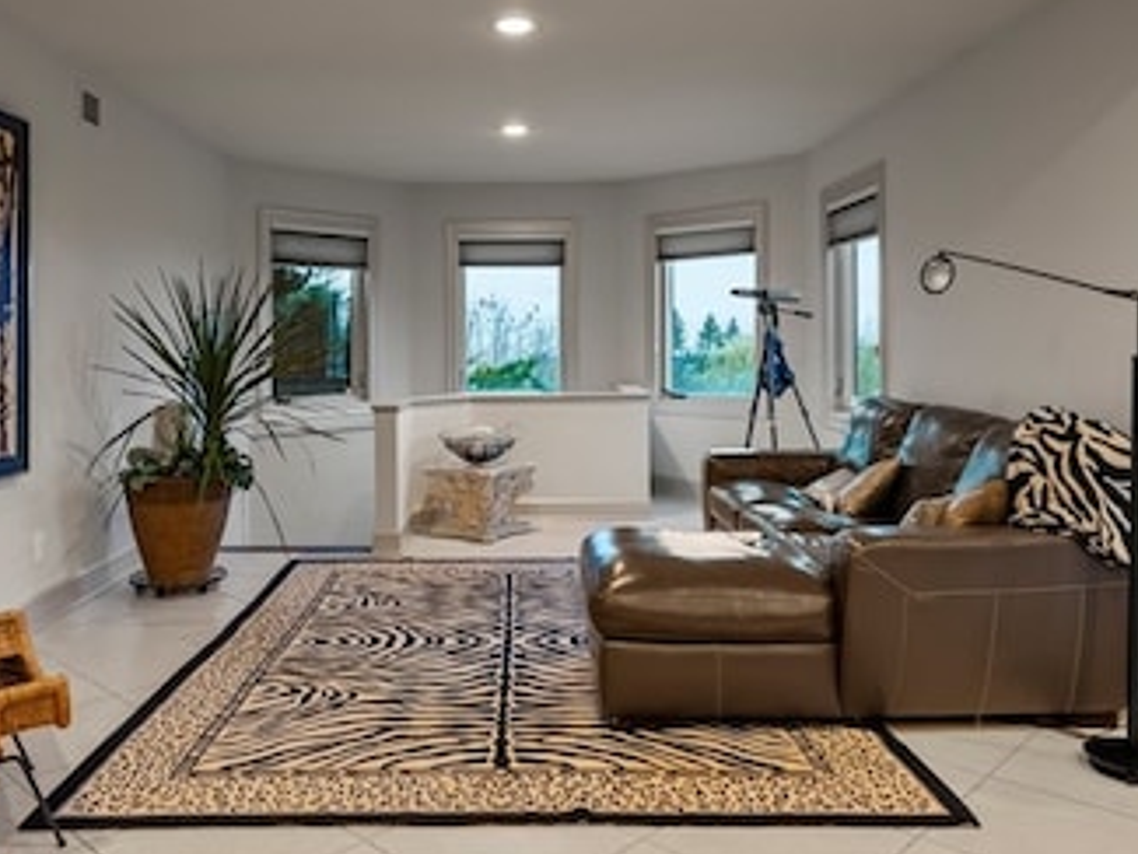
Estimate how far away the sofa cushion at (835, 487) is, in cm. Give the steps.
Edges: (855, 470), (822, 508)
Actual size ≈ 23.3 cm
Size in the image = √((855 − 822)² + (508 − 470)²) = 50 px
Focal length ≈ 920 px
Distance = focal length × actual size / size in the image = 920 × 23.3 / 50 = 428.7 cm
